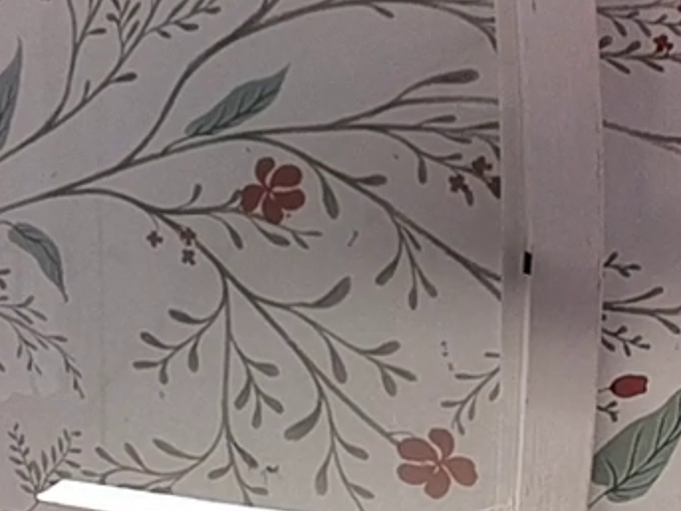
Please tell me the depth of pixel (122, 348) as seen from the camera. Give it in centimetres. Roughly 17.5 cm.
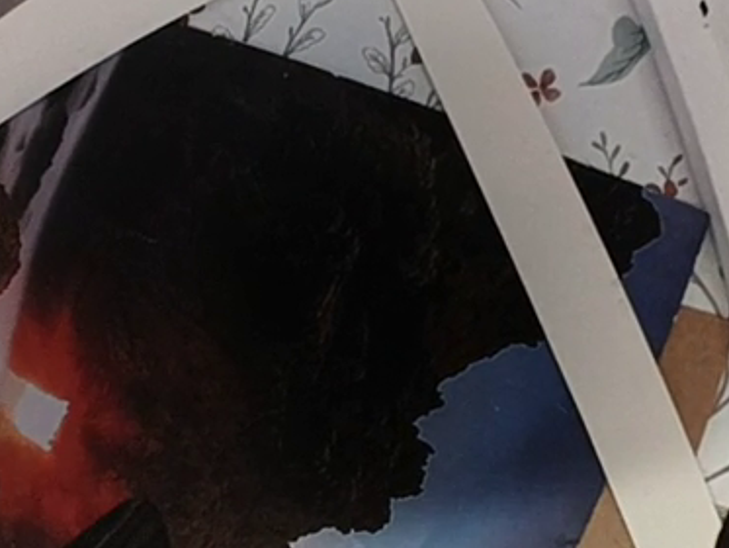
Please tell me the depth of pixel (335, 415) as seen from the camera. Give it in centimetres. Roughly 19.2 cm.
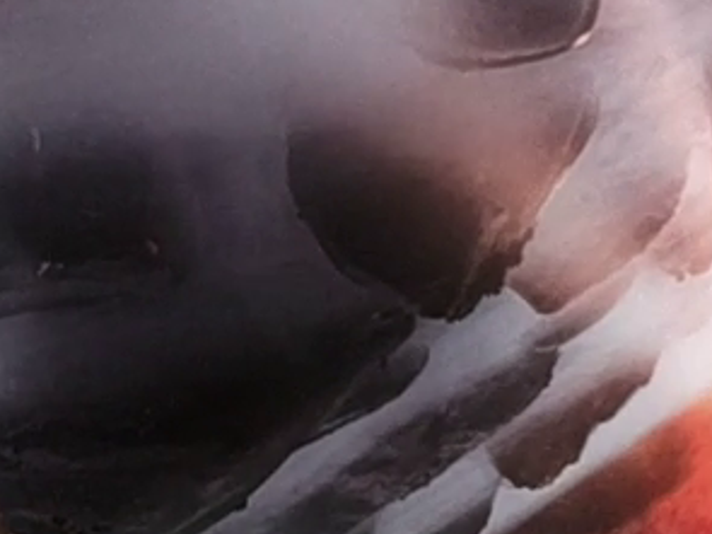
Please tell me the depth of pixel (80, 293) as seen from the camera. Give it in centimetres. Roughly 9.8 cm.
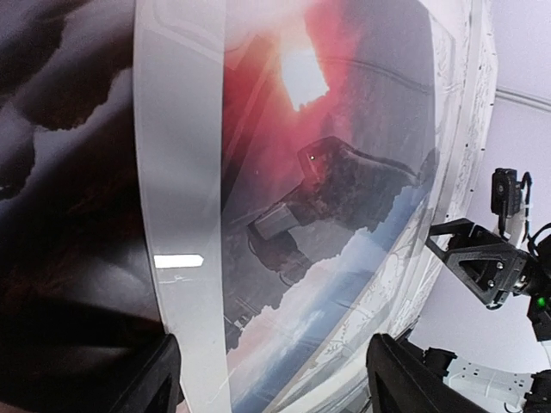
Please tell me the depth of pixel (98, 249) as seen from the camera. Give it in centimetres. Roughly 6.6 cm.
